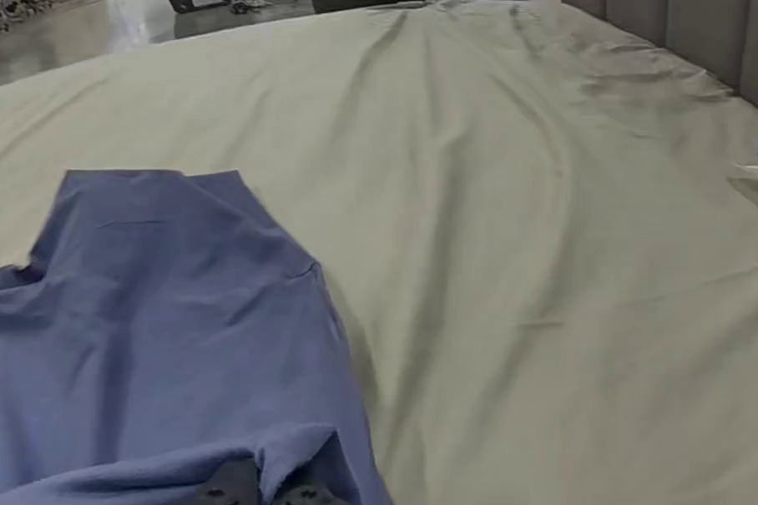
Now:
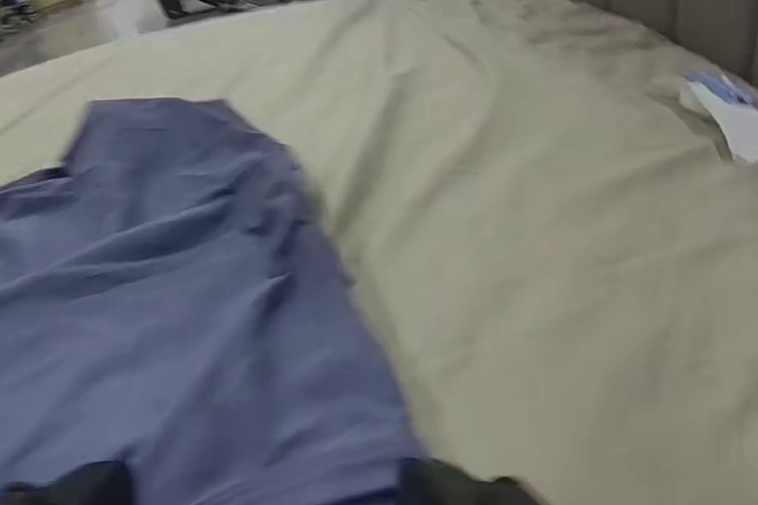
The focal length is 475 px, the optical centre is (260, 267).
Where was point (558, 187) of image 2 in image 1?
[654, 348]
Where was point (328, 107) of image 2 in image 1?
[367, 189]
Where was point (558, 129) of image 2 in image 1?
[646, 243]
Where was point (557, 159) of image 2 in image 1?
[649, 296]
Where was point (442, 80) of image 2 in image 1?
[502, 151]
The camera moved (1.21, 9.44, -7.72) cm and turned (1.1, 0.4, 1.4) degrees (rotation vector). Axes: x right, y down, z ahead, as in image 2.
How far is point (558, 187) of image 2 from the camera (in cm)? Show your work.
Match in image 1: (654, 348)
Lens distortion: too large to triangulate
Depth by eye ≈ 27.0 cm
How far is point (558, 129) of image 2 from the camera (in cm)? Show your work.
Match in image 1: (646, 243)
Lens distortion: too large to triangulate
Depth by eye ≈ 32.6 cm
